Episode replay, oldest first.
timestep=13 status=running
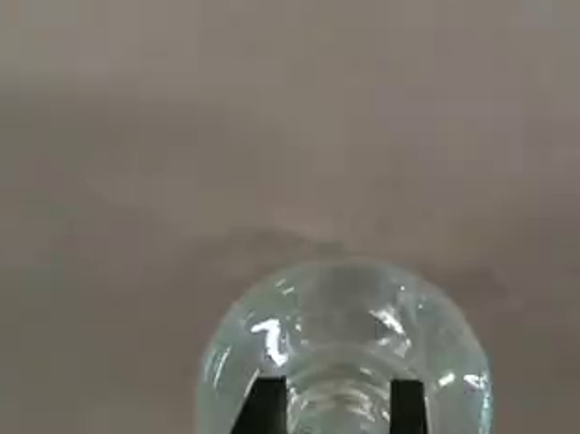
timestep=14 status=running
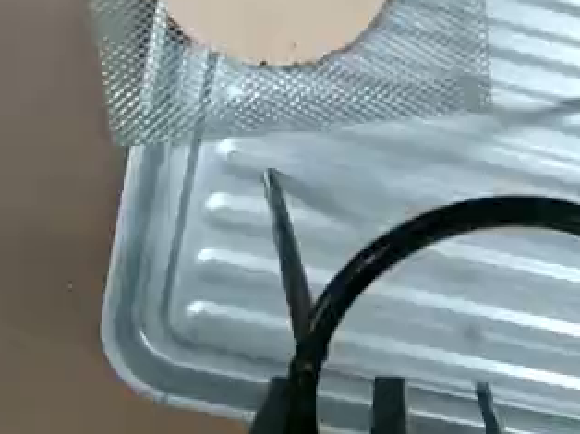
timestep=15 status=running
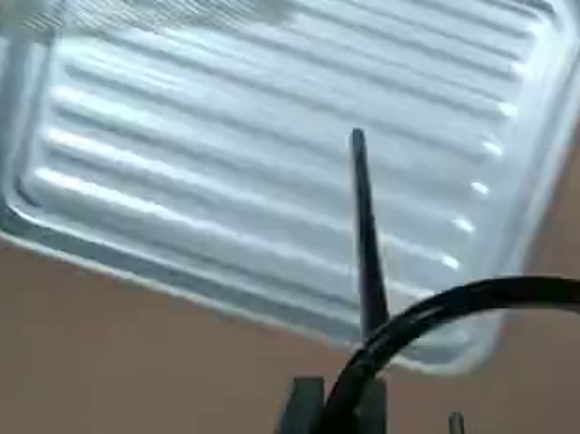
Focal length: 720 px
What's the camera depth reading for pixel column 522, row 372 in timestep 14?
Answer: 26.1 cm
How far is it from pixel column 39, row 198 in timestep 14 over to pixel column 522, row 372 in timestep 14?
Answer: 18.5 cm
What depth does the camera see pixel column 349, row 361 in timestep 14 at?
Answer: 26.5 cm
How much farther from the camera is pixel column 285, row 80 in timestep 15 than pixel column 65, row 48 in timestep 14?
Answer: 8.3 cm
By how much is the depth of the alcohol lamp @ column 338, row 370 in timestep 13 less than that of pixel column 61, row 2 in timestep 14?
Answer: 6.7 cm
